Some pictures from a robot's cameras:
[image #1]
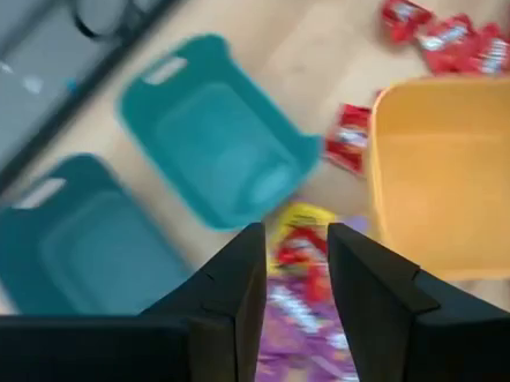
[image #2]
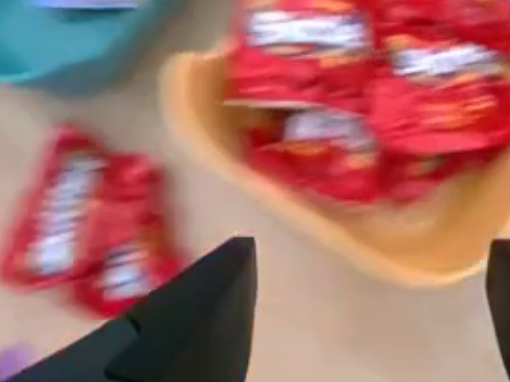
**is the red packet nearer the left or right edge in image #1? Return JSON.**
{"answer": "right"}

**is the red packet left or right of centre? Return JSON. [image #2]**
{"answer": "left"}

